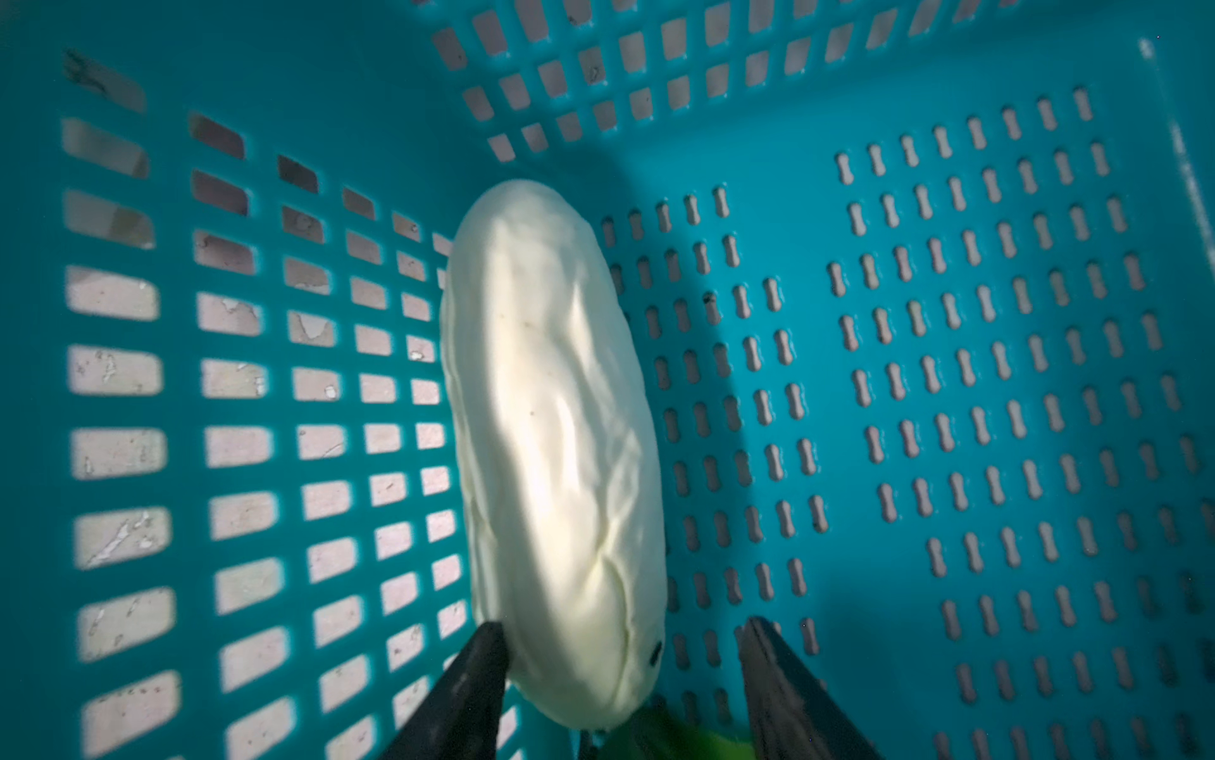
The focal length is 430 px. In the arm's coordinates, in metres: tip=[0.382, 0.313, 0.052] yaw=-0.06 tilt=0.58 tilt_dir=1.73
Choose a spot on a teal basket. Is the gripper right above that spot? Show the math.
Teal basket: at (888, 196)
Going straight down, the gripper lands at: (613, 643)
Gap right in the image ≈ 0.078 m
Gap up in the image ≈ 0.109 m
Image right, in the arm's axes = (cos(yaw), sin(yaw)) = (cos(-0.06), sin(-0.06)) = (0.998, -0.060)
Image up, in the arm's axes = (-sin(yaw), cos(yaw)) = (0.060, 0.998)
Move = gap right × image right + gap up × image up = 0.078 × (0.998, -0.060) + 0.109 × (0.060, 0.998) = (0.084, 0.104) m
New position = tip + move = (0.382, 0.313) + (0.084, 0.104) = (0.466, 0.417) m
Length of the move = √(0.084² + 0.104²) = 0.134 m
Lined up (within 0.02 m)? 0.134 ≥ 0.02, so no
